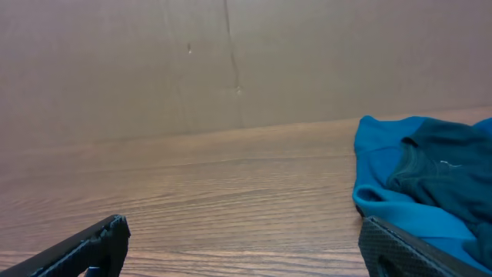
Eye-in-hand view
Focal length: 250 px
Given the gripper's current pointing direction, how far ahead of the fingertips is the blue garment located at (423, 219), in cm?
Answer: roughly 12.3cm
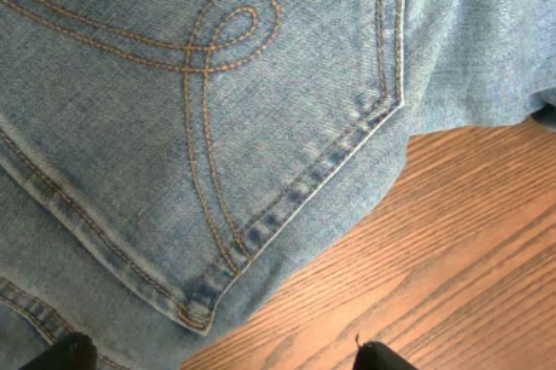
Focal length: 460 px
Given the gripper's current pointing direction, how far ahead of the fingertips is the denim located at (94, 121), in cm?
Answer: roughly 11.0cm
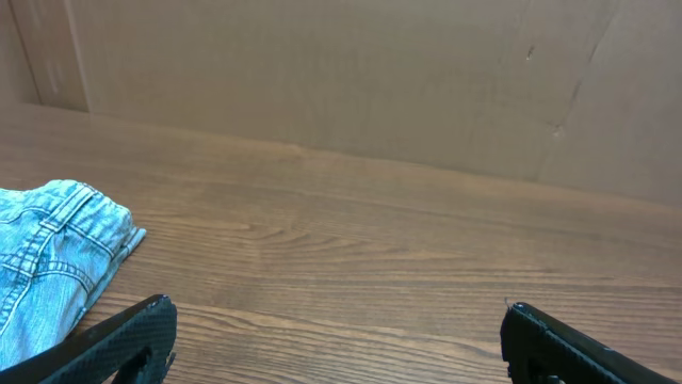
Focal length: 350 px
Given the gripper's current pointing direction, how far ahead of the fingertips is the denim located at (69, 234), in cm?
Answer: roughly 15.2cm
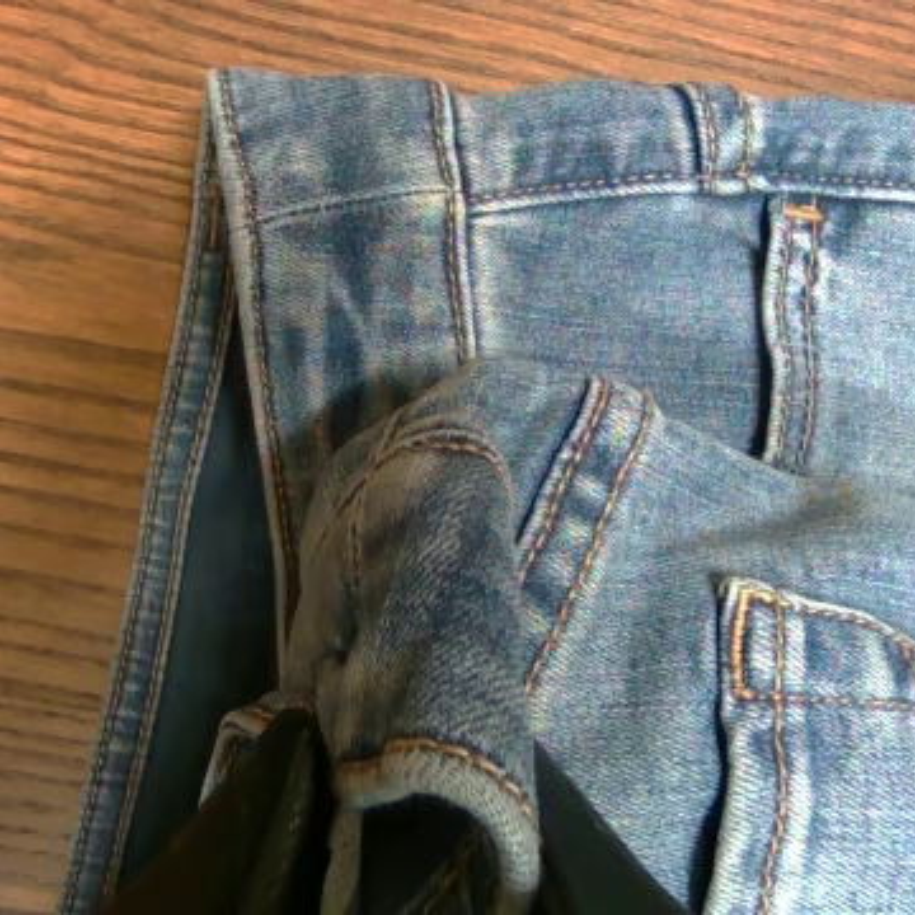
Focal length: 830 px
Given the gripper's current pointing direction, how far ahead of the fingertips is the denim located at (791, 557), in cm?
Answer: roughly 5.4cm
